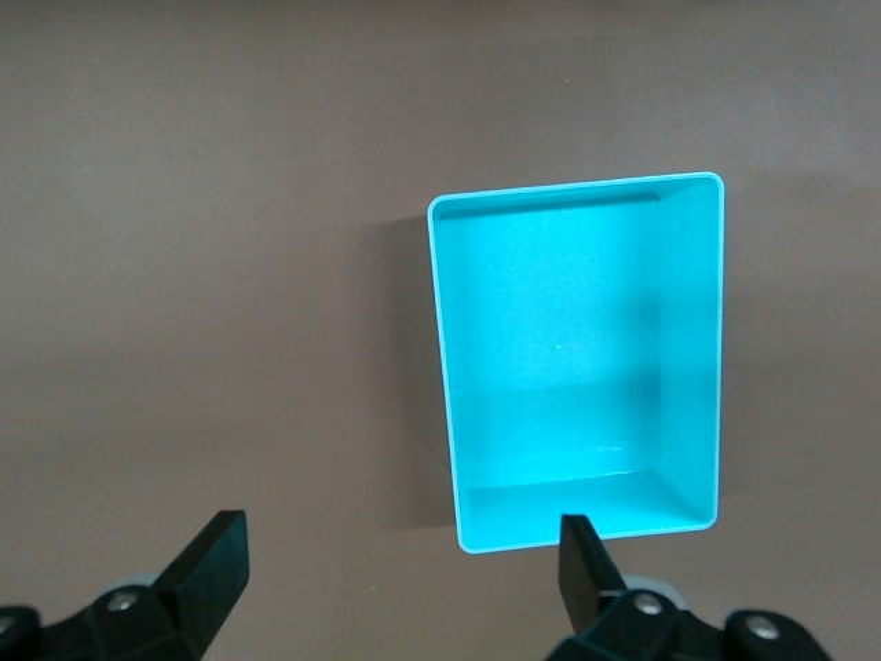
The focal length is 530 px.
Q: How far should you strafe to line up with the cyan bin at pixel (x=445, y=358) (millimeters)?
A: 15mm to the right.
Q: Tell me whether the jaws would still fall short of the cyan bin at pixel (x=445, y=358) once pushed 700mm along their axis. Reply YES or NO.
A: NO
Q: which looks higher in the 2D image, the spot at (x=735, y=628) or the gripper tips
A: The gripper tips.
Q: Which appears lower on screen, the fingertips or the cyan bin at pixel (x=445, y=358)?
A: The fingertips.
